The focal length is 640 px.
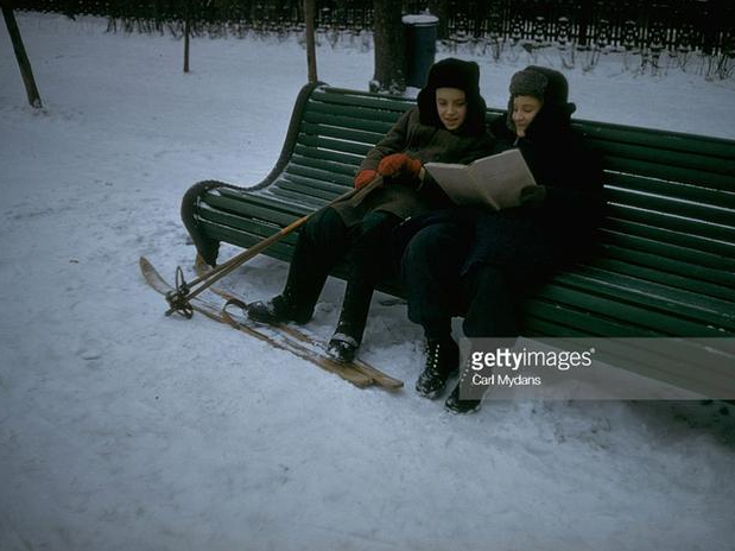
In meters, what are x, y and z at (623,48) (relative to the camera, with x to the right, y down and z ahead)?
(5.09, -4.52, 12.52)

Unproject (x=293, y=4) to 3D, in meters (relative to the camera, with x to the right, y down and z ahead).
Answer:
(-1.92, -7.08, 16.62)

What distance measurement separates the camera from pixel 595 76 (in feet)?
34.3

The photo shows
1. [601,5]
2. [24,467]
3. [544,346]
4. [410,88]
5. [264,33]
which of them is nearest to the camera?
[24,467]

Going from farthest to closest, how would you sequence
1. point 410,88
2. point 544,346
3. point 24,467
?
point 410,88
point 544,346
point 24,467

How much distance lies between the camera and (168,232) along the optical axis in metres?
4.65

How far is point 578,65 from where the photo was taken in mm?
11357

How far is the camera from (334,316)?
362 centimetres

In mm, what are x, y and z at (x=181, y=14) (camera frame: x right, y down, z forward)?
(-5226, -7307, 17919)

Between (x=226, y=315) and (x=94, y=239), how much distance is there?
1.62 m

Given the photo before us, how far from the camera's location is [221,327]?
3.44 meters

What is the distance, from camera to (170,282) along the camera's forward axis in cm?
394

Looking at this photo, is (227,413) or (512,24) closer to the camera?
(227,413)

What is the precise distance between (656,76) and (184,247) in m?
8.89

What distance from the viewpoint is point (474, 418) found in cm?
275

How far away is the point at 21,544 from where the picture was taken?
214 centimetres

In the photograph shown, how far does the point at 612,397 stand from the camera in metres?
2.90

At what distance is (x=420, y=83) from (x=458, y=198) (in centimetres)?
591

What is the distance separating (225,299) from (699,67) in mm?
10225

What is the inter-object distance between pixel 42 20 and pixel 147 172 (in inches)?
703

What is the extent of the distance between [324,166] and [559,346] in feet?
6.80

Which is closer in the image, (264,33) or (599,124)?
(599,124)

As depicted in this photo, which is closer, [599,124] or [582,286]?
[582,286]
